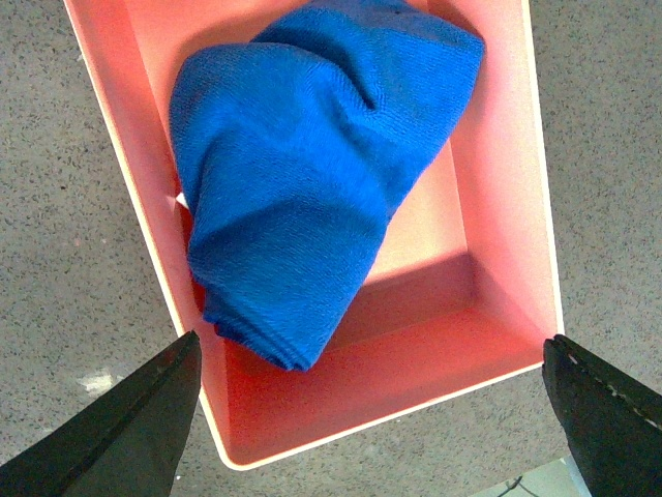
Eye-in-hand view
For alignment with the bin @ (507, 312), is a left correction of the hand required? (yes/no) no
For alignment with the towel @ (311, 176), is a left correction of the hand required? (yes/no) yes
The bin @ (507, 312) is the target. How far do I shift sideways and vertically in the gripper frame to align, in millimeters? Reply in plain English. In the gripper's own frame, pointing the fingers straight at the bin @ (507, 312) calls for a shift of 129 millimeters right and 131 millimeters down.
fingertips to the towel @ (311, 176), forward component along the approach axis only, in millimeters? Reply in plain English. To be level with the towel @ (311, 176), the gripper must still advance 159 millimeters.
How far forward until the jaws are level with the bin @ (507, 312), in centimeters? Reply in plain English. The fingertips would draw even with the bin @ (507, 312) after a forward move of 18.0 centimeters.
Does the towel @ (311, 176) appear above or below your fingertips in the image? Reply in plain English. In the image, the towel @ (311, 176) is above the fingertips.
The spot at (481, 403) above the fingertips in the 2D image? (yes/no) No.
